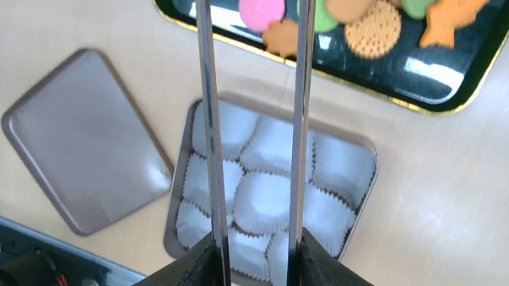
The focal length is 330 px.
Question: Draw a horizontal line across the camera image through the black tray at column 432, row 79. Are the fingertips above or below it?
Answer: Below.

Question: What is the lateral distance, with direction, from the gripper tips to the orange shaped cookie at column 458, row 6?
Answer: Right by 15.5 cm.

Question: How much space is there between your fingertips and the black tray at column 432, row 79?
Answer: 24.6 cm.

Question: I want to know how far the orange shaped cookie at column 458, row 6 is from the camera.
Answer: 26.2 cm.

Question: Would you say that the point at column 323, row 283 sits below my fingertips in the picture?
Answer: Yes.

